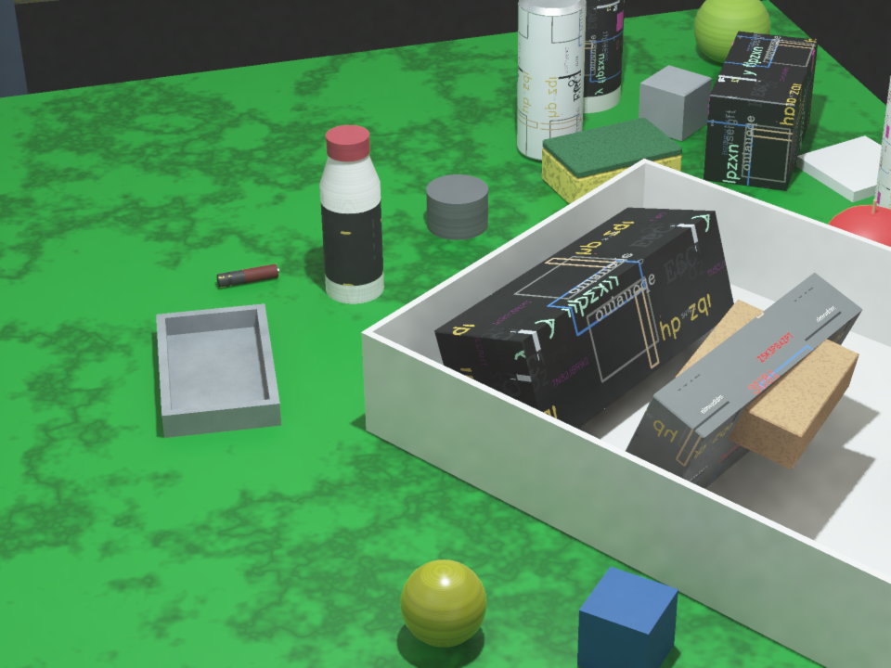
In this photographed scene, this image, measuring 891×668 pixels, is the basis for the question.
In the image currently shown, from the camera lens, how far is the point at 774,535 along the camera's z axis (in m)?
0.955

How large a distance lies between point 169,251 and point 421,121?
11.22 inches

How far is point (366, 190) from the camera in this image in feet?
4.077

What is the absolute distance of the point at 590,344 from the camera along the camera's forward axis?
1.116 m

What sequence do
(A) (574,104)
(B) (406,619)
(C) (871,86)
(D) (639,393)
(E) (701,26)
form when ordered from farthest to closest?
(C) (871,86), (E) (701,26), (A) (574,104), (D) (639,393), (B) (406,619)

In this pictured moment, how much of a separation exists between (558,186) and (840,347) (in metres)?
0.388

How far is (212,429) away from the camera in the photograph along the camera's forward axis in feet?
3.794

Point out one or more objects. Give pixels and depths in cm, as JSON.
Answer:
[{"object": "block", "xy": [676, 101], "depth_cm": 147.6}, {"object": "can", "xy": [549, 71], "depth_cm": 141.5}]

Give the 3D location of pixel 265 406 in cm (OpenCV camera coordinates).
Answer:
(-11.5, 4.7, 115.4)

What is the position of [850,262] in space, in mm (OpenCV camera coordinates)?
(274, -49, 1217)

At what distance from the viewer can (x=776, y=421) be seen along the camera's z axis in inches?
40.38

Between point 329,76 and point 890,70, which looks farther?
point 890,70

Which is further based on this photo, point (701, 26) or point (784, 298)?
point (701, 26)

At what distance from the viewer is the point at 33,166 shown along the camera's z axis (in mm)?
1471

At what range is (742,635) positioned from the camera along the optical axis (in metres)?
0.992

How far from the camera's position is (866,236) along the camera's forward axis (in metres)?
1.242

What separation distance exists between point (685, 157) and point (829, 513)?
46.7cm

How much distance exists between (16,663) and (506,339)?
1.107 ft
